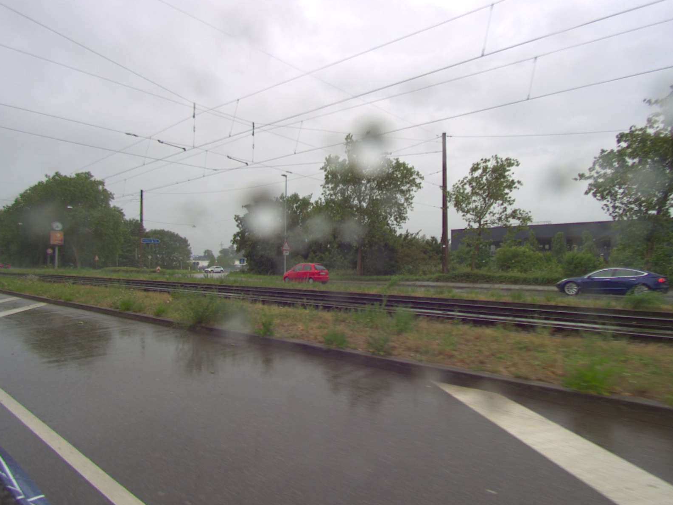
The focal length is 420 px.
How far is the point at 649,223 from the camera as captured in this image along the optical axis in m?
24.3

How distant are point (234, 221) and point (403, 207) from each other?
37086 millimetres

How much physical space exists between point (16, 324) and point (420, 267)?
98.6 feet

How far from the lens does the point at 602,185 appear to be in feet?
81.3

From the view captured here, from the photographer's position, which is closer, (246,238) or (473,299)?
(473,299)

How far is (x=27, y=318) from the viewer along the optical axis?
11.1m

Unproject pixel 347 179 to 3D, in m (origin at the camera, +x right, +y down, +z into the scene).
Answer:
(0.92, -6.04, 36.14)

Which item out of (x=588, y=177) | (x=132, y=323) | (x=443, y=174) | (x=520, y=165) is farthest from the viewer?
(x=443, y=174)

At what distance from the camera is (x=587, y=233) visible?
79.9 m

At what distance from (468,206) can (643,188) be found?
1036 centimetres

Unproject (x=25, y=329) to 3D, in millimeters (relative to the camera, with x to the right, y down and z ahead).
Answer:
(-6964, 1680, 9481)

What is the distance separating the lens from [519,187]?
3105cm

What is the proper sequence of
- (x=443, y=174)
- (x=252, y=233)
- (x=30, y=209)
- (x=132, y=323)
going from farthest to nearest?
(x=30, y=209), (x=252, y=233), (x=443, y=174), (x=132, y=323)

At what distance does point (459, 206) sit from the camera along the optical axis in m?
29.7

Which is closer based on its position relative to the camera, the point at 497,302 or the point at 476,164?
the point at 497,302

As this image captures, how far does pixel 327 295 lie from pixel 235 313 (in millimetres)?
9207

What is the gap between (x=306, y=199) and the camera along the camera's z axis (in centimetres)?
6431

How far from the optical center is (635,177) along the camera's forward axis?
23.5 metres

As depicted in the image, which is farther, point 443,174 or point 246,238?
point 246,238

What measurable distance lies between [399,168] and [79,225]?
217ft

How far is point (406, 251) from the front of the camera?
40.0 m

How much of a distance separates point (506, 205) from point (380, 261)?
14.8 m

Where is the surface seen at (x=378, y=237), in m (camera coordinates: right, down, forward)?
(3.59, -1.23, 36.23)
